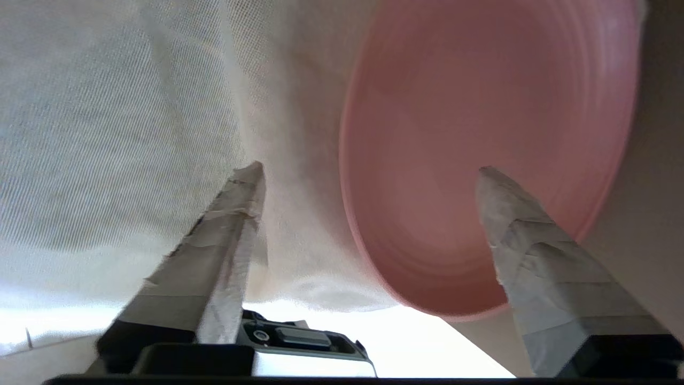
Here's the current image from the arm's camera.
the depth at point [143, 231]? 5.6 inches
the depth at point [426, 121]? 6.9 inches
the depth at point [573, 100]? 8.7 inches
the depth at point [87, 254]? 5.4 inches
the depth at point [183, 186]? 5.5 inches
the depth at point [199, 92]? 5.0 inches
